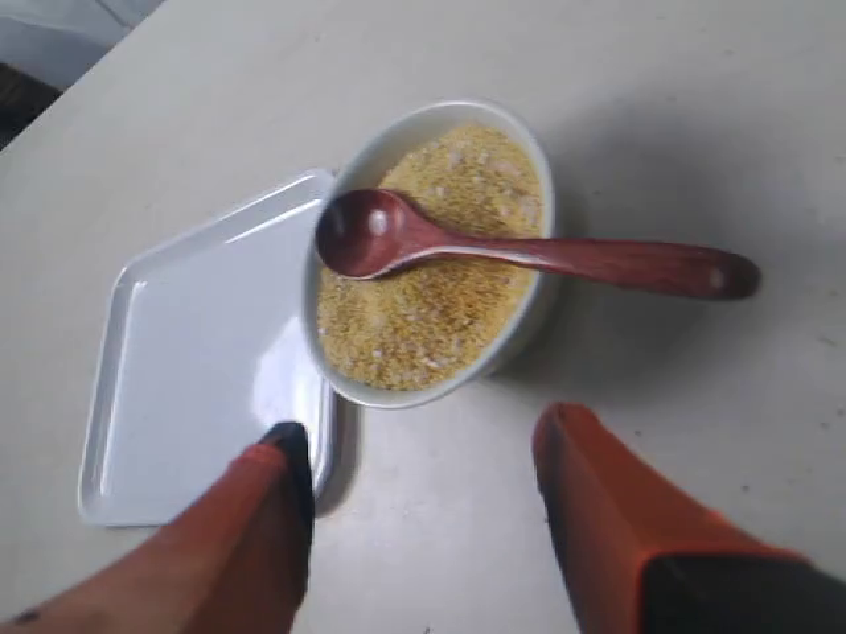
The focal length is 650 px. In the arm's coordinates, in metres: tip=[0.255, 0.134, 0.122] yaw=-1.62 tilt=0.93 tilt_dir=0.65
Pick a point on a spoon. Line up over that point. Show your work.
Spoon: pixel (372, 234)
Going straight down, the gripper lands at: (681, 489)
Error right in the image ≈ -0.095 m
Error up in the image ≈ 0.097 m
Image right, in the arm's axes = (cos(yaw), sin(yaw)) = (cos(-1.62), sin(-1.62)) = (-0.049, -0.999)
Image up, in the arm's axes = (-sin(yaw), cos(yaw)) = (0.999, -0.049)
Move = error right × image right + error up × image up = -0.095 × (-0.049, -0.999) + 0.097 × (0.999, -0.049) = (0.102, 0.090) m
New position = tip + move = (0.255, 0.134) + (0.102, 0.090) = (0.357, 0.224) m
Length of the move = √(0.102² + 0.090²) = 0.136 m
Lined up to begin with (within 0.02 m)? 0.136 ≥ 0.02, so no
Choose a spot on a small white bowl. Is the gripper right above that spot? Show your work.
Small white bowl: pixel (421, 126)
Going straight down, the gripper lands at: (681, 489)
Error right in the image ≈ -0.075 m
Error up in the image ≈ 0.142 m
Image right, in the arm's axes = (cos(yaw), sin(yaw)) = (cos(-1.62), sin(-1.62)) = (-0.049, -0.999)
Image up, in the arm's axes = (-sin(yaw), cos(yaw)) = (0.999, -0.049)
Move = error right × image right + error up × image up = -0.075 × (-0.049, -0.999) + 0.142 × (0.999, -0.049) = (0.146, 0.068) m
New position = tip + move = (0.255, 0.134) + (0.146, 0.068) = (0.401, 0.202) m
Length of the move = √(0.146² + 0.068²) = 0.161 m
Lined up (within 0.02 m)? 0.161 ≥ 0.02, so no
